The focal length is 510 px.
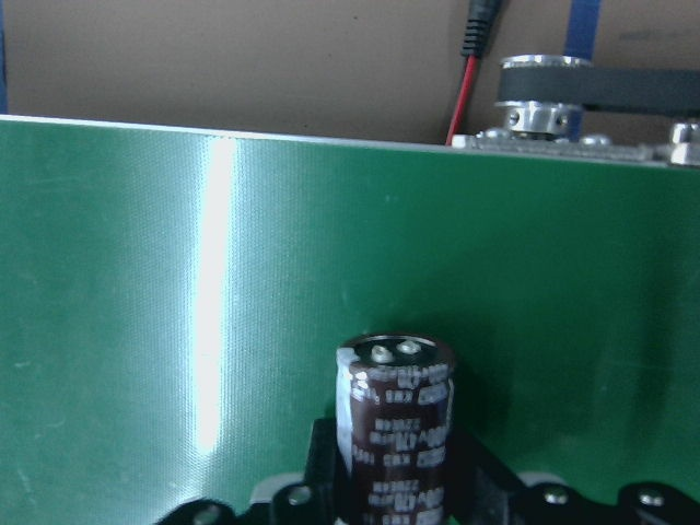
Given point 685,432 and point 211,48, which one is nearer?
point 685,432

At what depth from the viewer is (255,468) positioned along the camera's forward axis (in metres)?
0.17

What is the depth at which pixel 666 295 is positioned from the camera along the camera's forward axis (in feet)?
0.44

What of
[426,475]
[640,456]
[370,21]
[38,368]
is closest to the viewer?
[426,475]

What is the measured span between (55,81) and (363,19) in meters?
0.14

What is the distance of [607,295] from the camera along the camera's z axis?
0.446 ft

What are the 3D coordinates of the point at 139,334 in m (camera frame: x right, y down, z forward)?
(-0.070, 0.024, 0.162)

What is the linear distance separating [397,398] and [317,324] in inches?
1.57

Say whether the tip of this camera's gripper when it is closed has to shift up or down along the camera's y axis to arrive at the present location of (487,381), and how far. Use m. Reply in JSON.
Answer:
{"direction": "up", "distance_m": 0.025}

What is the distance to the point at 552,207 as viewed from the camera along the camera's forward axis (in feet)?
0.44

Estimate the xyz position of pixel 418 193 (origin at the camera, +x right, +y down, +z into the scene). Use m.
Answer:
(0.017, -0.018, 0.138)

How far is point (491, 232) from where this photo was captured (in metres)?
0.14

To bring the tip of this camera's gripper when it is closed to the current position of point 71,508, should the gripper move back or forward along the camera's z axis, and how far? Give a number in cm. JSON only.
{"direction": "forward", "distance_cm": 2.1}

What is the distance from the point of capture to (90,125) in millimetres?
149

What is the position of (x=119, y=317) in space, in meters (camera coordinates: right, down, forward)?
(-0.076, 0.019, 0.162)

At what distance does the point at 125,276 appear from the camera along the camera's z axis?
15.9 centimetres

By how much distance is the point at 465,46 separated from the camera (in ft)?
0.61

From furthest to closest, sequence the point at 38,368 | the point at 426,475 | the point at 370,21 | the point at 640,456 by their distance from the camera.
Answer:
the point at 370,21, the point at 38,368, the point at 640,456, the point at 426,475

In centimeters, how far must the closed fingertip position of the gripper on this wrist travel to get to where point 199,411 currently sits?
6.3

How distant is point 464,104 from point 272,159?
0.277ft

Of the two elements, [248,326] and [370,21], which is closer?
[248,326]

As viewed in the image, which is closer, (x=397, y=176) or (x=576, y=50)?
(x=397, y=176)

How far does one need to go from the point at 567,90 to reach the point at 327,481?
0.13m

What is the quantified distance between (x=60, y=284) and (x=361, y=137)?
0.392 feet

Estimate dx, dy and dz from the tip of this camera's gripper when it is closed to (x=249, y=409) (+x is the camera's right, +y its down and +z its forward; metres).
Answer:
(-0.045, -0.012, 0.002)

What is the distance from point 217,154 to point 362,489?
0.10 m

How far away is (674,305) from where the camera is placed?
0.13 metres
